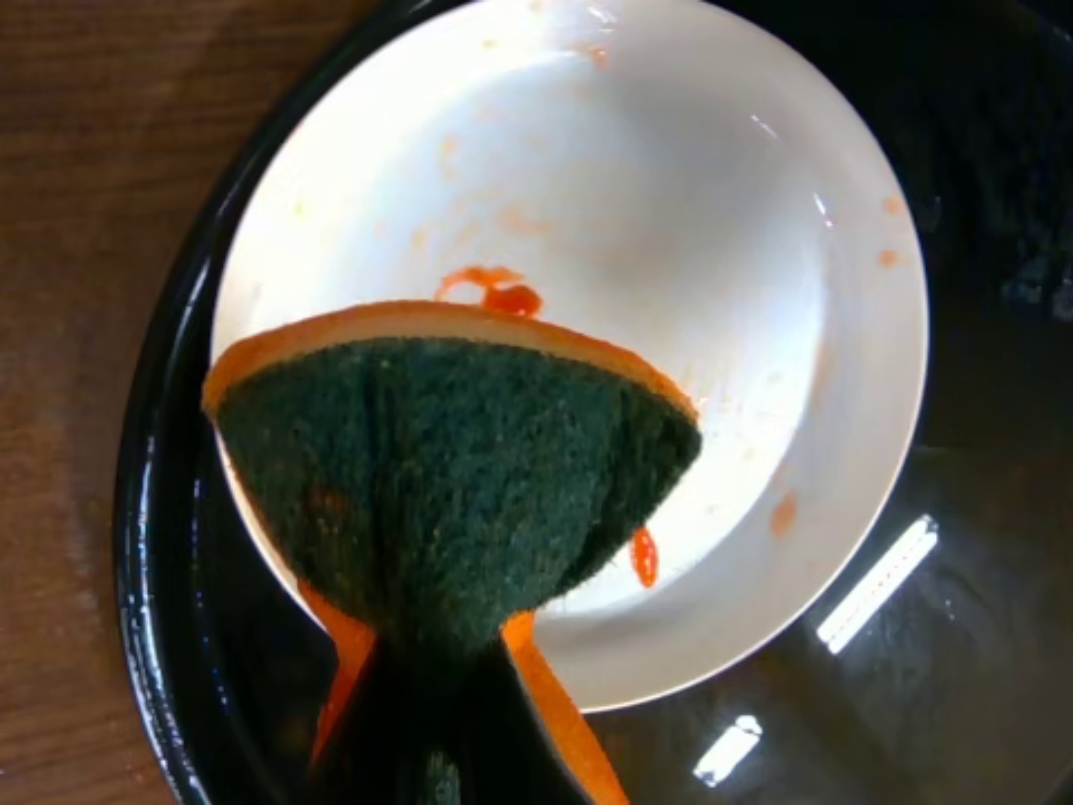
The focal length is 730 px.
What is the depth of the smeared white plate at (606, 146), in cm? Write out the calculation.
True size: about 18.3 cm
Edge pixels: (359, 67), (859, 541)
Size in the image = sqrt((859 - 359)^2 + (541 - 67)^2) = 689 px
Distance from the camera = focal length * true size / size in the image = 730 * 18.3 / 689 = 19.4 cm
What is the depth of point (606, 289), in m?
0.199
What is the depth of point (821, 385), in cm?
21.0
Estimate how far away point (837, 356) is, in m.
0.208
